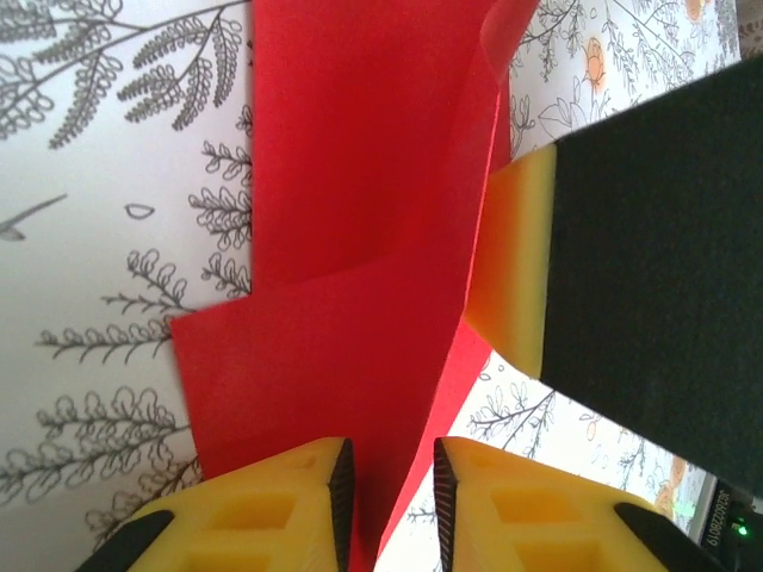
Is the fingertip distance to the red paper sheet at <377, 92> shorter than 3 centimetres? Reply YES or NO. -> NO
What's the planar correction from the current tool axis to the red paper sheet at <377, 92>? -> left: 0.4 centimetres, up: 6.6 centimetres
